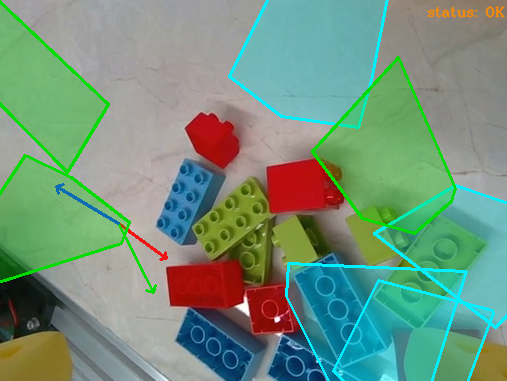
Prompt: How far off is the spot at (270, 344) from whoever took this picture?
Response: 28.4 centimetres

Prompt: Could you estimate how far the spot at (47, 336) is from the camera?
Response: 8.1 centimetres

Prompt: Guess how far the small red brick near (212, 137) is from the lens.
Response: 28.5 centimetres

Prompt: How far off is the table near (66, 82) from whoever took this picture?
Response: 42.4 centimetres

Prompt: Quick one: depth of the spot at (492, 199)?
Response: 23.0 centimetres

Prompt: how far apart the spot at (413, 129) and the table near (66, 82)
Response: 36.2 centimetres

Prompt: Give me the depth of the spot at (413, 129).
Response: 25.3 centimetres

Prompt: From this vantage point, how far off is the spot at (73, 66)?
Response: 41.9 centimetres

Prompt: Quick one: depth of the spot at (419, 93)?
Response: 25.4 centimetres

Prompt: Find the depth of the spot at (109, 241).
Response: 37.2 centimetres

